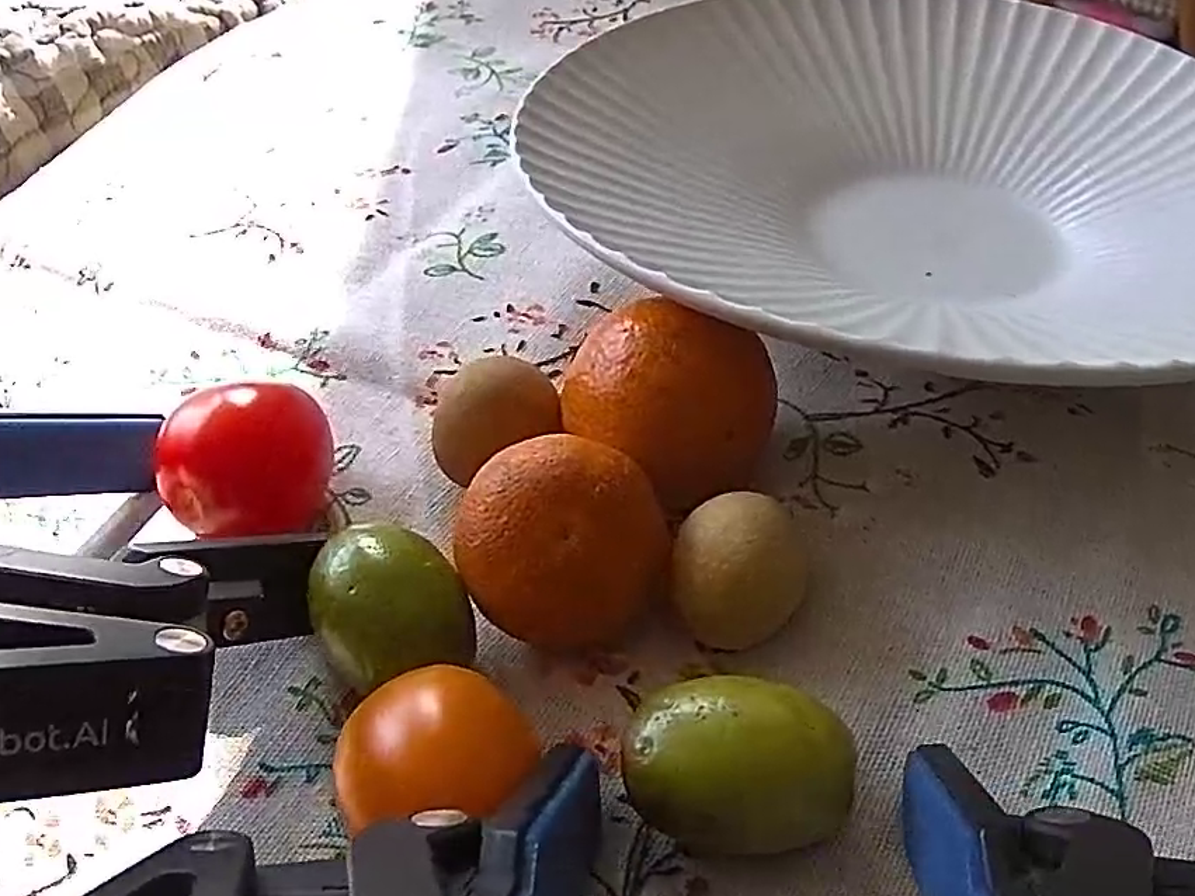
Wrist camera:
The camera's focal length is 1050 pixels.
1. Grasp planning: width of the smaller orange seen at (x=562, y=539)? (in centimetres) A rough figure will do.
4 centimetres
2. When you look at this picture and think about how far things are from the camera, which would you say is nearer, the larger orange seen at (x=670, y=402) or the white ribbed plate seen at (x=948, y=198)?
The larger orange
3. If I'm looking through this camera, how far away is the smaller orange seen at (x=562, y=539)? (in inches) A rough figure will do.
7 inches
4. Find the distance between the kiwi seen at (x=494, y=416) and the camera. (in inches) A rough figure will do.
8 inches
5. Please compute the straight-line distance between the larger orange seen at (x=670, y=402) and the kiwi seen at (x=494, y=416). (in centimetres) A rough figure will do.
4 centimetres
